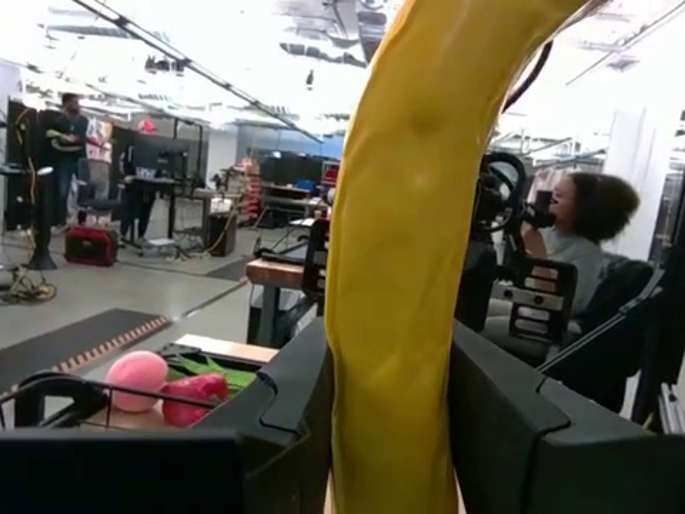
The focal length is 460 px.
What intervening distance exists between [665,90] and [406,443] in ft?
16.052

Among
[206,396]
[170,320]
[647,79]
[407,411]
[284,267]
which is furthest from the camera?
[647,79]

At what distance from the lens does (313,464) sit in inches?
2.57

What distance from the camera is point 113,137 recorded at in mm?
5188

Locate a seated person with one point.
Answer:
[580,257]

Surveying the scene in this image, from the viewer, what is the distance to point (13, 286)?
3.580 metres

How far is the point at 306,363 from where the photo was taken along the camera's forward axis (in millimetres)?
79

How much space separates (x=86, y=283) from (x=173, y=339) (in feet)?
5.286

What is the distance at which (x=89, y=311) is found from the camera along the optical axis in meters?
3.433

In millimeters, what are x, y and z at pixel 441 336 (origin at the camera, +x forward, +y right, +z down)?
(86, 19, 15)

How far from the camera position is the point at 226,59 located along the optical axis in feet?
17.181

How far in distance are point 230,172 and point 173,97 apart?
41.87 inches

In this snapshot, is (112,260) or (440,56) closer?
(440,56)

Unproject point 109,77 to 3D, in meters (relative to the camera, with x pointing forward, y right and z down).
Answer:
(5.250, -2.635, -2.022)

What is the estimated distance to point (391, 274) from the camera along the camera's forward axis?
8.4cm

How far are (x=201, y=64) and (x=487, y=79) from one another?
5.809 metres

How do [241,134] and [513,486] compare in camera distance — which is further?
[241,134]

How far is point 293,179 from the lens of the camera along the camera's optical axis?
5.559m
